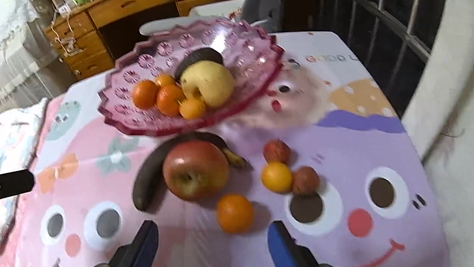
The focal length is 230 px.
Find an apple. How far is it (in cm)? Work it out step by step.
Location: (196, 167)
Edge pixels: (164, 178), (227, 160)
Apparent span = sqrt((227 - 164)**2 + (178 - 160)**2) = 66 px
True span ~ 6.8 cm
Depth = focal length * true span / apparent span = 230 * 6.8 / 66 = 23.7 cm
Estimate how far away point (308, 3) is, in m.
0.72
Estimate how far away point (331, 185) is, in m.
0.24
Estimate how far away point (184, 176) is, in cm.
22.5
